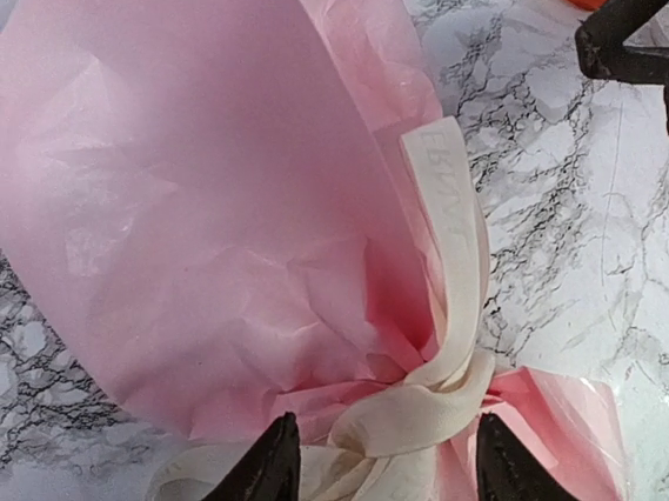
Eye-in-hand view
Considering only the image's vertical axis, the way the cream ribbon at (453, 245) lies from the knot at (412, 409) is up.
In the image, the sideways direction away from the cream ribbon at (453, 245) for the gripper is left.
